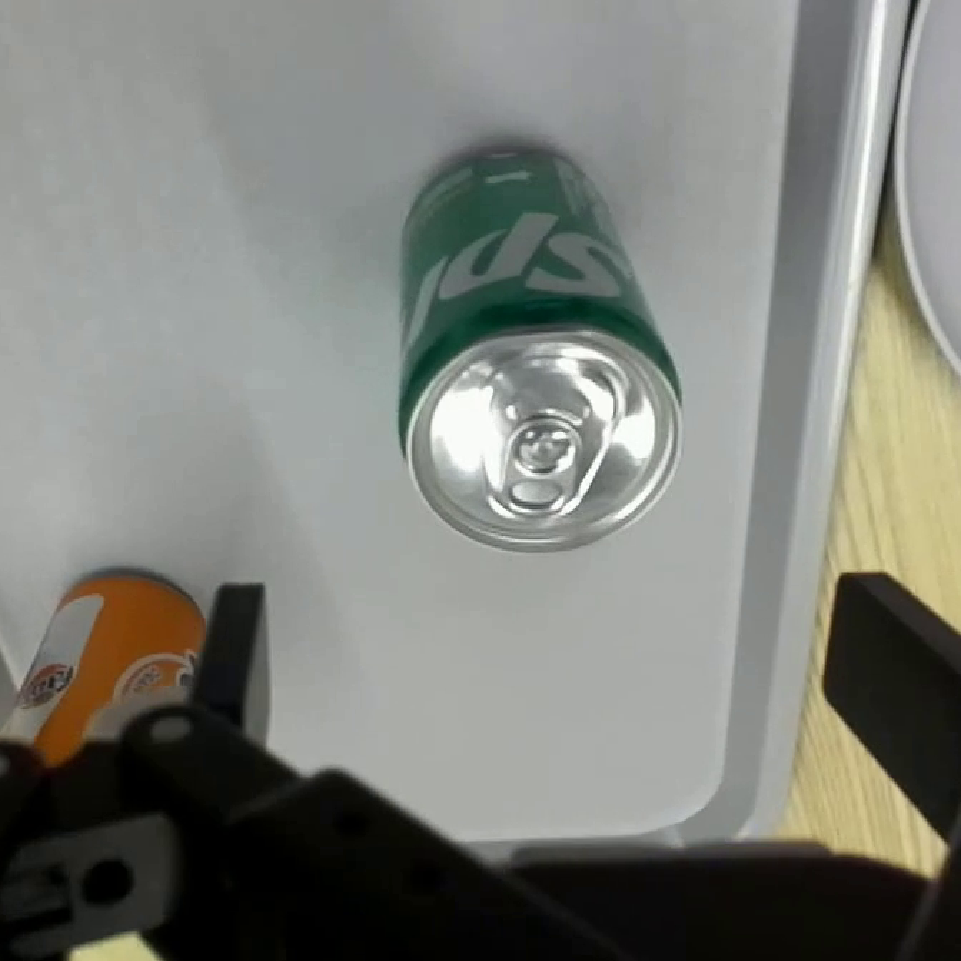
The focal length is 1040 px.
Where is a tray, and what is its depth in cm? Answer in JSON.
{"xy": [53, 198], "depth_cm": 28.8}
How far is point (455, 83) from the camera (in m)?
0.27
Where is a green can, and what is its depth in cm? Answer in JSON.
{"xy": [536, 366], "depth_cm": 19.5}
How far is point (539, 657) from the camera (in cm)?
37.5
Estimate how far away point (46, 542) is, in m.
0.36
